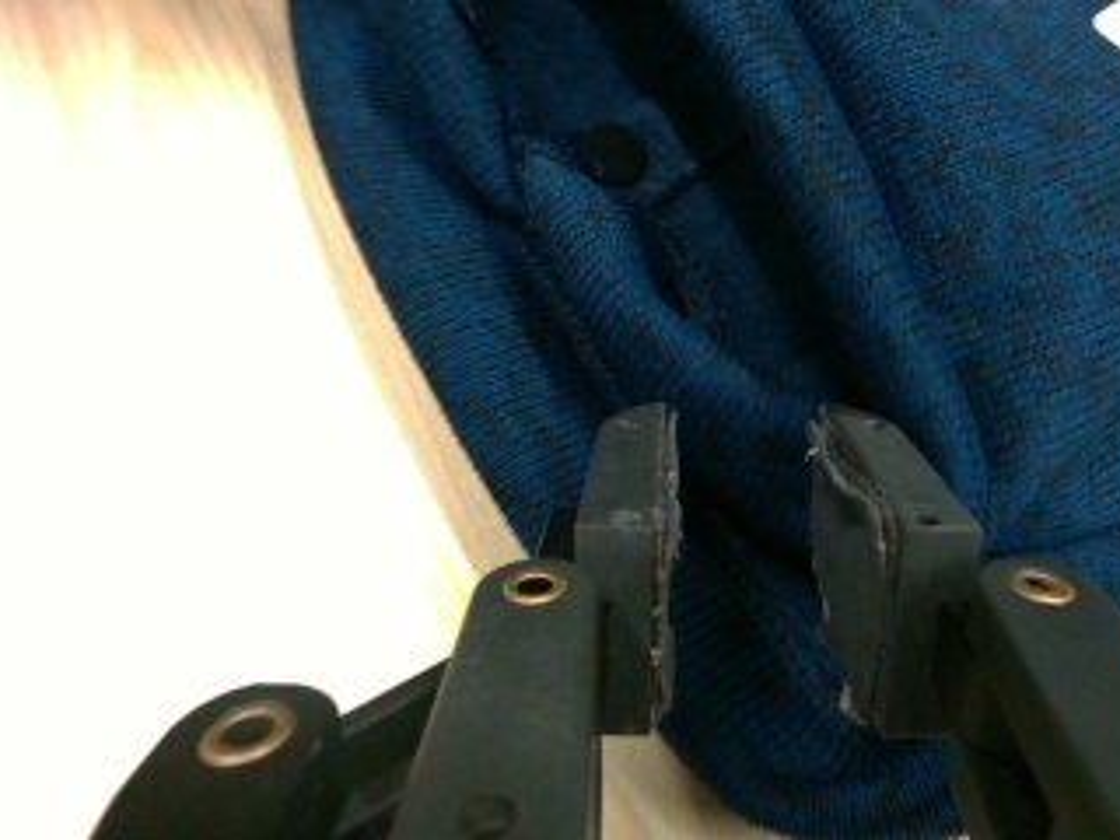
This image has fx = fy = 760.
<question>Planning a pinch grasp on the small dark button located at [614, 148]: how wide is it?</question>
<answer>around 0.011m</answer>
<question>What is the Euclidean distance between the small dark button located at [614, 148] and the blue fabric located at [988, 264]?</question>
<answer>around 0.067m</answer>
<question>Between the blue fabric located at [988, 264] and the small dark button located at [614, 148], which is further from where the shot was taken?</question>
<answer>the small dark button</answer>
